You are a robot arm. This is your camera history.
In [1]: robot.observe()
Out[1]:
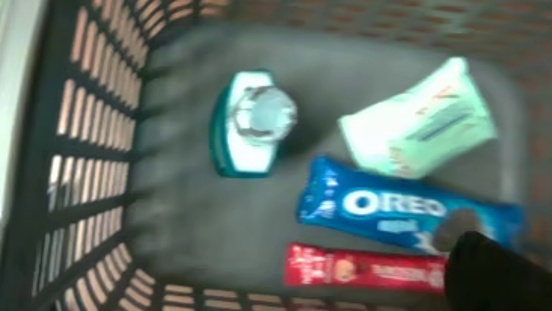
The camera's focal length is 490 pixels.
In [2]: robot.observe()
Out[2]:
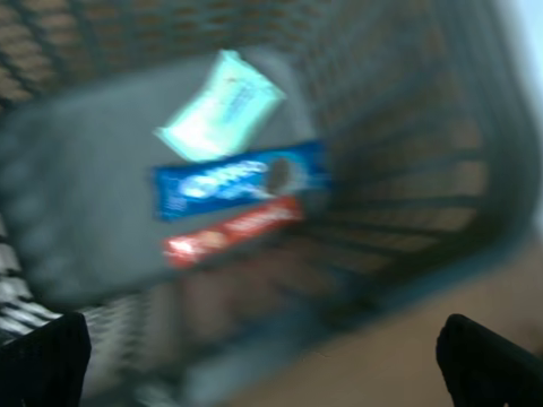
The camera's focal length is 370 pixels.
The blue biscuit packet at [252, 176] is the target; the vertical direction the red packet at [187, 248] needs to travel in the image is up.
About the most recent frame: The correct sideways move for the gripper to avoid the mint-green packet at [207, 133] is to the right.
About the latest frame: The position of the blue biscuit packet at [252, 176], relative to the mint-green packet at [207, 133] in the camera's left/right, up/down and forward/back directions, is 0.051 m to the right, 0.048 m down and 0.004 m forward.
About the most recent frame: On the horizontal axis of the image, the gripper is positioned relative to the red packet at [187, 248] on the right.
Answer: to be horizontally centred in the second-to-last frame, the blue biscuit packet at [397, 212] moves left.
